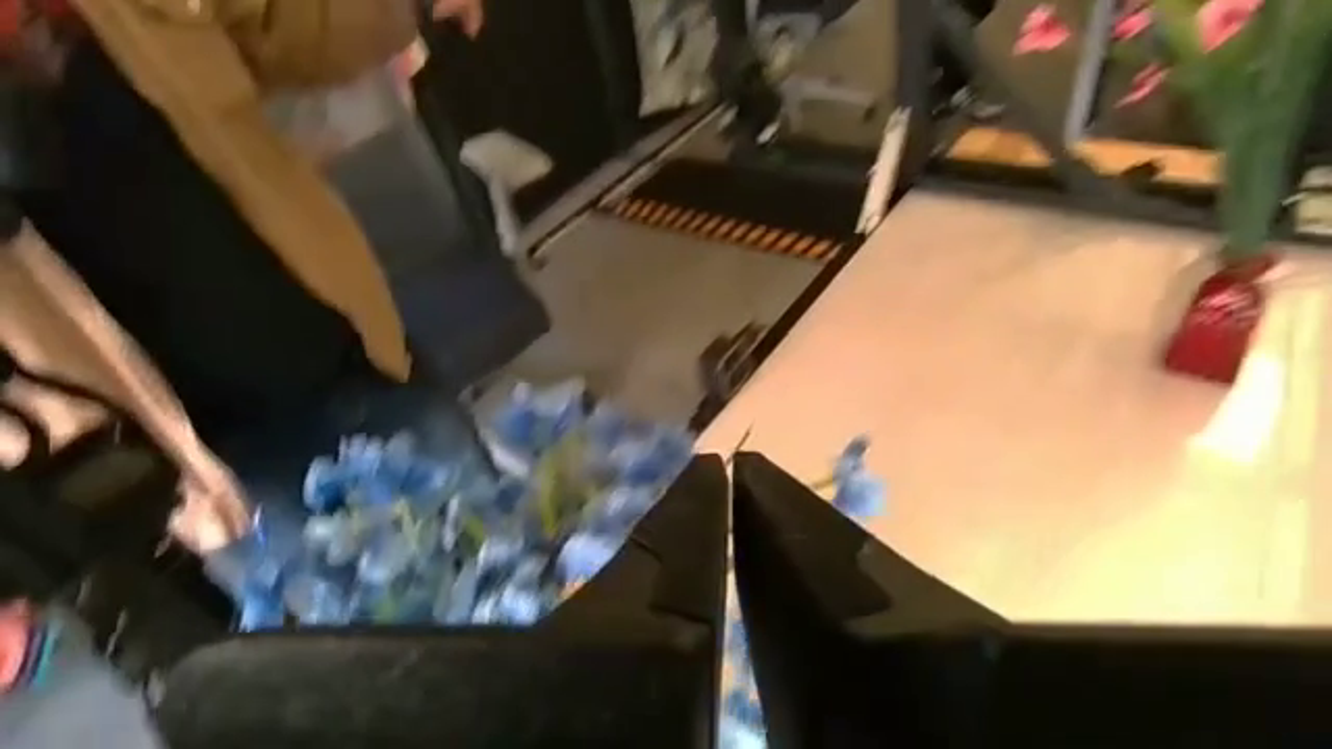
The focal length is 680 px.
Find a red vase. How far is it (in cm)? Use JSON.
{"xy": [1222, 315], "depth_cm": 54.5}
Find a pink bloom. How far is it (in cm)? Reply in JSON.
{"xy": [1214, 32], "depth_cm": 44.4}
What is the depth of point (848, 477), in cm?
55.5
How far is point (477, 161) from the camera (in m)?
1.42
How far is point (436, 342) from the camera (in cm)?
138.0
